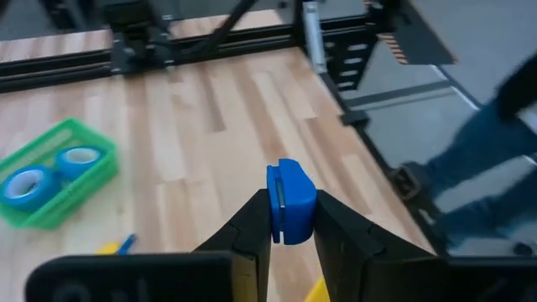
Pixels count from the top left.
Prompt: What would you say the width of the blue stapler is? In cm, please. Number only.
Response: 1.5

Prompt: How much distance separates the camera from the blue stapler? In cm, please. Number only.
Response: 8.9

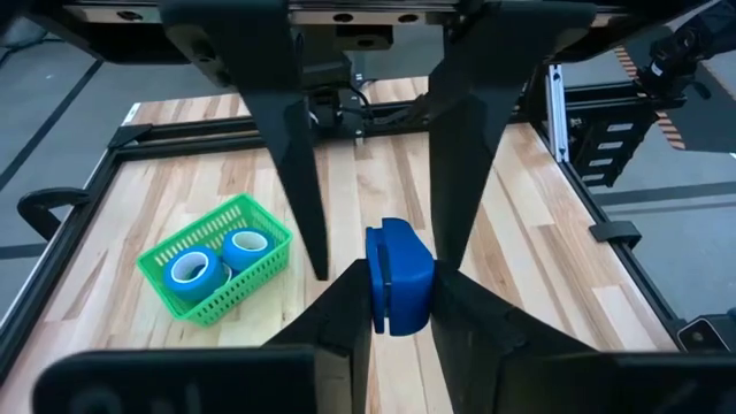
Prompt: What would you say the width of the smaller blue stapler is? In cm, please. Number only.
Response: 1.6

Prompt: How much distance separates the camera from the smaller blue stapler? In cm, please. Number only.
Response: 8.9

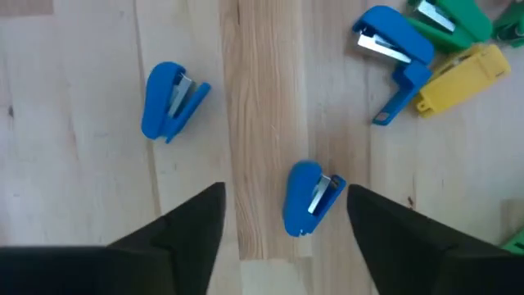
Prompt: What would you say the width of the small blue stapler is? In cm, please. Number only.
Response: 2.6

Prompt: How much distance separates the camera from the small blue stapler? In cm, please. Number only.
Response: 14.2

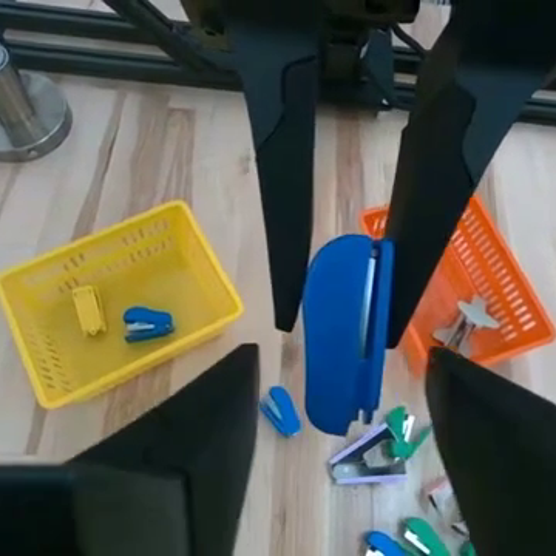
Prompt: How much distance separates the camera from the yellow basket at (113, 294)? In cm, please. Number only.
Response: 42.7

